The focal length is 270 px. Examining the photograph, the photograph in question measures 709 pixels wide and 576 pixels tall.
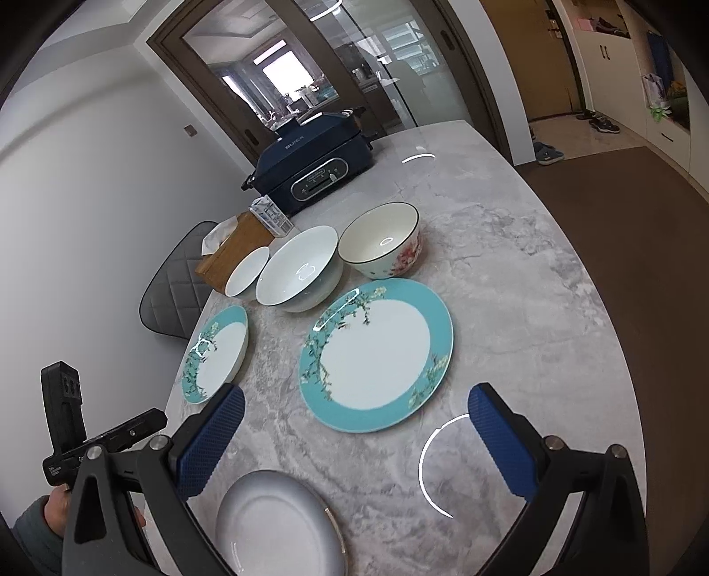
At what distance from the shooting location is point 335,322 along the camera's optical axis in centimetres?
36.9

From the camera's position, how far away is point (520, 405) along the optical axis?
0.199m

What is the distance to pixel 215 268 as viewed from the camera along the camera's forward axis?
58.6 cm

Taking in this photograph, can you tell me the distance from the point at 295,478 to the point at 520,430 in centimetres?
27.2

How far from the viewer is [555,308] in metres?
0.226

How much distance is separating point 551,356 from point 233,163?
1.986 metres

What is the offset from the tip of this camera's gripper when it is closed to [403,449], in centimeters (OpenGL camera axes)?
(4.4, -9.9, -10.2)

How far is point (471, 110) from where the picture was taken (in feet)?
4.267

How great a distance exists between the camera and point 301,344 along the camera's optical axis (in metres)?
0.390

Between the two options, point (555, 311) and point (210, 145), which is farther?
point (210, 145)

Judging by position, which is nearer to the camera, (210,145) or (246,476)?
(246,476)

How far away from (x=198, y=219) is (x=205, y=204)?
12.8cm

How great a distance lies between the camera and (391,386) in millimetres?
278

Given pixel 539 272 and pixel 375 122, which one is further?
pixel 375 122

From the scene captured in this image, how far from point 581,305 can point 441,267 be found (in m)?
0.186

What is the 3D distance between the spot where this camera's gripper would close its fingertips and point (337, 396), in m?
0.184

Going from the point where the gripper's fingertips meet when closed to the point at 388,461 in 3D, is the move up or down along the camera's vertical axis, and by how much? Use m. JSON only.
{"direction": "down", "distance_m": 0.112}

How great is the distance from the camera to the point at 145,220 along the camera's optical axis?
916 mm

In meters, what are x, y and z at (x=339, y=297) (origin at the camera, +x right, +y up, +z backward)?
(-0.025, 0.016, -0.411)

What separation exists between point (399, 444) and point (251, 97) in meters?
2.106

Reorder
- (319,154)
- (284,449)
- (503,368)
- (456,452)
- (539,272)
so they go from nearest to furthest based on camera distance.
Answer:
1. (456,452)
2. (503,368)
3. (539,272)
4. (284,449)
5. (319,154)

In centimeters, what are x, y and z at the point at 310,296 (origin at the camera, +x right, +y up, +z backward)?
(-6.3, 1.5, -37.9)

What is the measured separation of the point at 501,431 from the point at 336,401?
0.236 m

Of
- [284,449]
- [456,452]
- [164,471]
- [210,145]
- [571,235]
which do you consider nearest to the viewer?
[164,471]

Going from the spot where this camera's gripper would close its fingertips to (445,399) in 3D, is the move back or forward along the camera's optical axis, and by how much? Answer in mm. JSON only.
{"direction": "forward", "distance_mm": 112}

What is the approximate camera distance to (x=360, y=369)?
311mm

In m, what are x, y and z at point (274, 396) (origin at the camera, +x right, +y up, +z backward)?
(-0.113, -0.124, -0.354)
